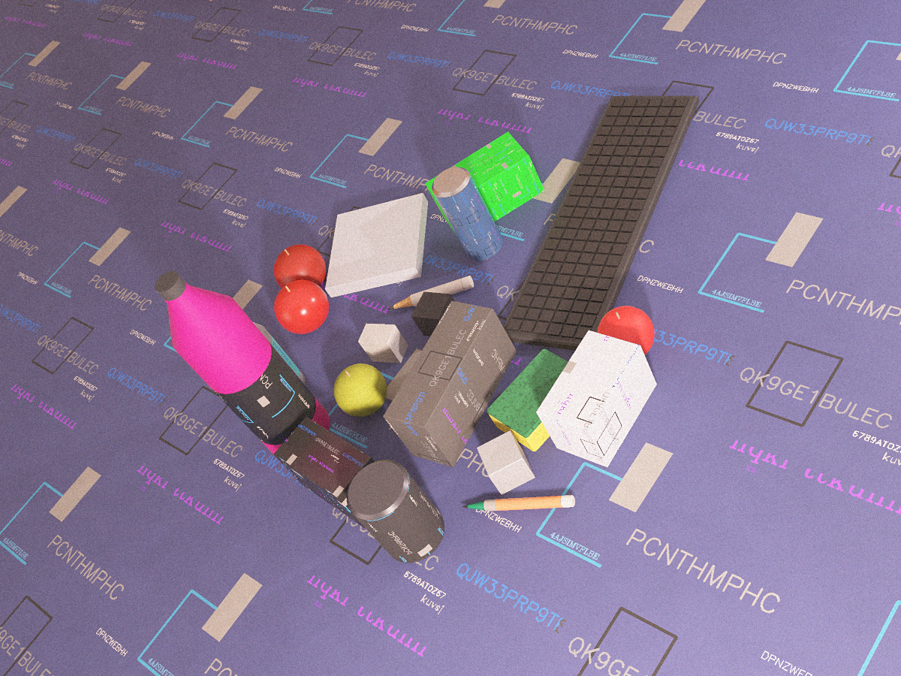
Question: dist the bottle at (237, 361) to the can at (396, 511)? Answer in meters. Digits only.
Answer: 0.26

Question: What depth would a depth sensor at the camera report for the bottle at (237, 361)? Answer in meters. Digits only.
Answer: 1.25

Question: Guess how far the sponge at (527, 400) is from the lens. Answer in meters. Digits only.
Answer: 1.26

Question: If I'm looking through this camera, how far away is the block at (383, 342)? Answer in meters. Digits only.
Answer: 1.39

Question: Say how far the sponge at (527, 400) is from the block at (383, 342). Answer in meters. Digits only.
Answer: 0.23

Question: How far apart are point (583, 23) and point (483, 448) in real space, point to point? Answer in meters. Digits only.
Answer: 0.81

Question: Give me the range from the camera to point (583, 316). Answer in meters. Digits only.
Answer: 1.33

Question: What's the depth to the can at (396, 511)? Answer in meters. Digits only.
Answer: 1.15

